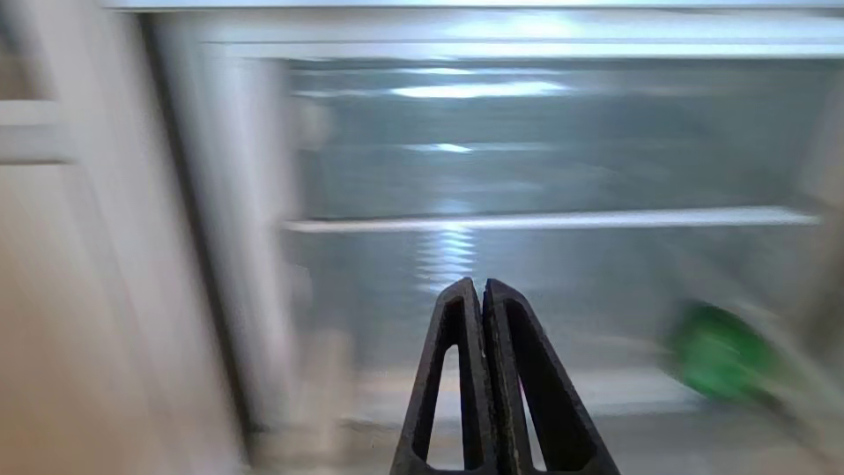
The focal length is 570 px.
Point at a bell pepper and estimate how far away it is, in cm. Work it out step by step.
Location: (720, 357)
Edge pixels: (700, 394), (742, 320)
Size in the image = sqrt((742 - 700)^2 + (394 - 320)^2) = 85 px
Real size ≈ 8.0 cm
Distance = focal length * real size / size in the image = 570 * 8.0 / 85 = 53.6 cm
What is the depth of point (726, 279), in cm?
60.0
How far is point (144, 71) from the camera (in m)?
0.391
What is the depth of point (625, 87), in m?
0.447
